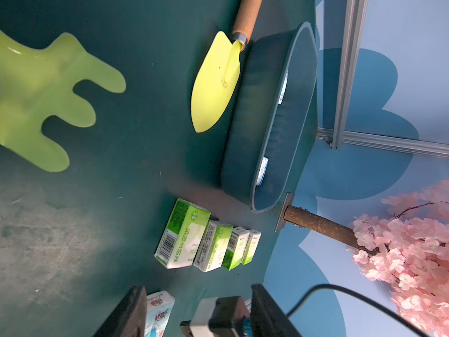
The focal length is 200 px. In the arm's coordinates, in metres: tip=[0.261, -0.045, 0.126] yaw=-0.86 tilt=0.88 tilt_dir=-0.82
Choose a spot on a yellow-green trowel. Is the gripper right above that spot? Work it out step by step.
Yellow-green trowel: at (215, 81)
Spot straight below the gripper: (92, 199)
Error right in the image ≈ 0.152 m
Error up in the image ≈ 0.080 m
Image right, in the arm's axes = (cos(yaw), sin(yaw)) = (cos(-0.86), sin(-0.86)) = (0.652, -0.758)
Image up, in the arm's axes = (-sin(yaw), cos(yaw)) = (0.758, 0.652)
Move = error right × image right + error up × image up = 0.152 × (0.652, -0.758) + 0.080 × (0.758, 0.652) = (0.160, -0.063) m
Target = tip + move = (0.261, -0.045) + (0.160, -0.063) = (0.421, -0.108) m
Distance to move = √(0.160² + (-0.063)²) = 0.172 m
Lined up (within 0.02 m)? 0.172 ≥ 0.02, so no
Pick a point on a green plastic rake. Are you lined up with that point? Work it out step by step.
Green plastic rake: at (35, 98)
Spot straight below the gripper: (92, 199)
Error right in the image ≈ -0.018 m
Error up in the image ≈ 0.075 m
Image right, in the arm's axes = (cos(yaw), sin(yaw)) = (cos(-0.86), sin(-0.86)) = (0.652, -0.758)
Image up, in the arm's axes = (-sin(yaw), cos(yaw)) = (0.758, 0.652)
Move = error right × image right + error up × image up = -0.018 × (0.652, -0.758) + 0.075 × (0.758, 0.652) = (0.045, 0.063) m
Target = tip + move = (0.261, -0.045) + (0.045, 0.063) = (0.306, 0.018) m
Distance to move = √(0.045² + 0.063²) = 0.077 m
Lined up (within 0.02 m)? 0.077 ≥ 0.02, so no
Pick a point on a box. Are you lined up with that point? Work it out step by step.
Box: at (256, 108)
Spot straight below the gripper: (92, 199)
Error right in the image ≈ 0.202 m
Error up in the image ≈ 0.049 m
Image right, in the arm's axes = (cos(yaw), sin(yaw)) = (cos(-0.86), sin(-0.86)) = (0.652, -0.758)
Image up, in the arm's axes = (-sin(yaw), cos(yaw)) = (0.758, 0.652)
Move = error right × image right + error up × image up = 0.202 × (0.652, -0.758) + 0.049 × (0.758, 0.652) = (0.169, -0.121) m
Target = tip + move = (0.261, -0.045) + (0.169, -0.121) = (0.430, -0.166) m
Distance to move = √(0.169² + (-0.121)²) = 0.208 m
Lined up (within 0.02 m)? 0.208 ≥ 0.02, so no
